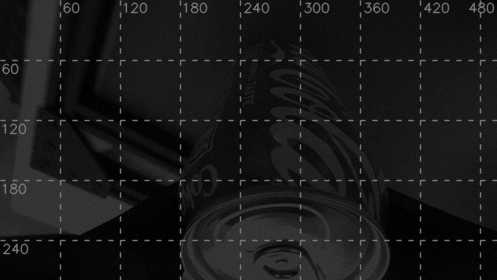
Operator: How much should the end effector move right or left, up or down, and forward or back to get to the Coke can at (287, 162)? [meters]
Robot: 0.000 to the right, 0.026 up and 0.032 back
